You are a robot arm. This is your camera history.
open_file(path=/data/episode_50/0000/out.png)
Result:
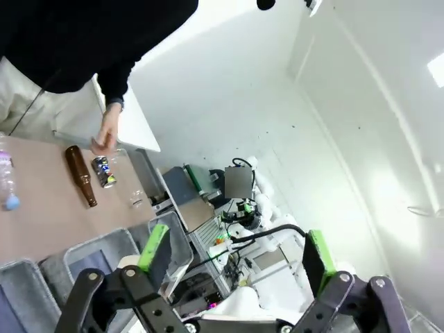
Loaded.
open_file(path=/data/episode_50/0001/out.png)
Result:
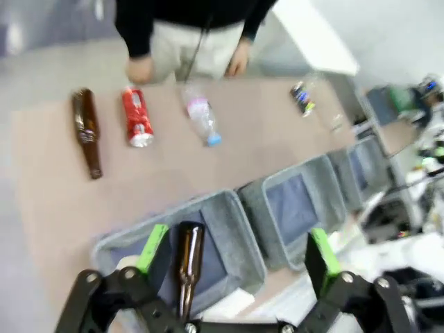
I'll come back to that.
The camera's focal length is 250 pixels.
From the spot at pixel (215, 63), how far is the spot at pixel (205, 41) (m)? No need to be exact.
0.09
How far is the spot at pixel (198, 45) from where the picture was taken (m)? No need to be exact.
0.61
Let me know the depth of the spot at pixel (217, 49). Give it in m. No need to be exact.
0.64
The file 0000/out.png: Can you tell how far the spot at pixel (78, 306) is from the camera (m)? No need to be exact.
0.07
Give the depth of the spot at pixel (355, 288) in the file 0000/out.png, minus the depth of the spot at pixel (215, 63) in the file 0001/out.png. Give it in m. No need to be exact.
-0.59
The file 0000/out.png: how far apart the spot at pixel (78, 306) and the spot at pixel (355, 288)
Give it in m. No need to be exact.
0.11
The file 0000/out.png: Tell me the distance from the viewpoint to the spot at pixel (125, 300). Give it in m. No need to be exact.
0.09
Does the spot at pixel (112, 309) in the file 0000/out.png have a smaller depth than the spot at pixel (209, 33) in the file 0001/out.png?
Yes.
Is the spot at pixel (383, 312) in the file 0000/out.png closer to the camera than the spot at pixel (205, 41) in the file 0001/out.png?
Yes.
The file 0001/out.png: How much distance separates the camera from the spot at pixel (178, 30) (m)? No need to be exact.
0.55
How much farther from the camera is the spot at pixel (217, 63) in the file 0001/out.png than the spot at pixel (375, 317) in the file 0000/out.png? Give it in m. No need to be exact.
0.61
